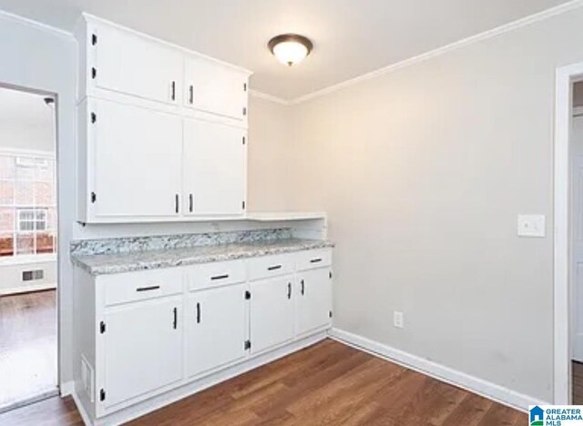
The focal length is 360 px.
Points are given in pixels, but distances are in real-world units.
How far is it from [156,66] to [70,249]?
4.56 ft

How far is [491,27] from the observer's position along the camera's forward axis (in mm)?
2365

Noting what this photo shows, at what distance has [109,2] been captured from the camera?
2082mm

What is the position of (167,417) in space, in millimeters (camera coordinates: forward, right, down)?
(2225, -762, 1253)

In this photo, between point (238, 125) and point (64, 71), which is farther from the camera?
point (238, 125)

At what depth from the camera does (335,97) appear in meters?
3.49

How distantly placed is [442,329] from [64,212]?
2.81 m

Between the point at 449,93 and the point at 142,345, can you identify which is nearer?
the point at 142,345

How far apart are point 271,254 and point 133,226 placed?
3.55 feet

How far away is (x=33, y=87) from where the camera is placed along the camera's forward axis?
2.36 meters

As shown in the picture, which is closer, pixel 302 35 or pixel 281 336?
pixel 302 35

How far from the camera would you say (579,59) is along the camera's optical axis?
2076 mm

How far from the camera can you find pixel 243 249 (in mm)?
2900

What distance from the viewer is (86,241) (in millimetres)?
2529

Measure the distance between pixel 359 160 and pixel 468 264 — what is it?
128 centimetres

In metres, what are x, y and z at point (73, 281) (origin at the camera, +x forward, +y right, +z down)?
(2.47, -1.48, 0.47)

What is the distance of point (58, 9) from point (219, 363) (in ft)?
8.17

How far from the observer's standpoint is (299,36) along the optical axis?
8.13 feet

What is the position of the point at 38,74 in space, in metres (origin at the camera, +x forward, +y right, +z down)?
(2.38, -1.65, -0.91)

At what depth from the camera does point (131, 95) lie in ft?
7.95

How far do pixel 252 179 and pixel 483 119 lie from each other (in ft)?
6.98
